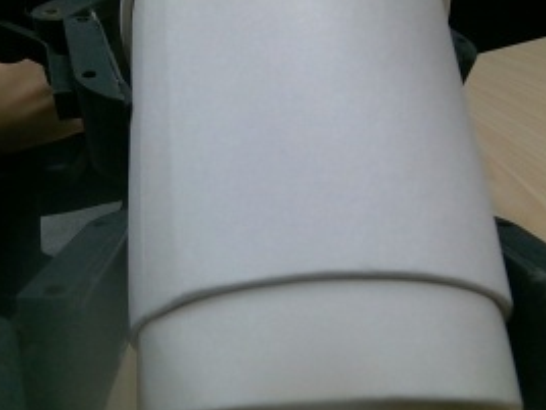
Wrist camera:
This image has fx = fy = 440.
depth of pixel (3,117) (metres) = 0.31
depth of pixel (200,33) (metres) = 0.06
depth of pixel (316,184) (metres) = 0.05
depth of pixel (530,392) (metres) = 0.07
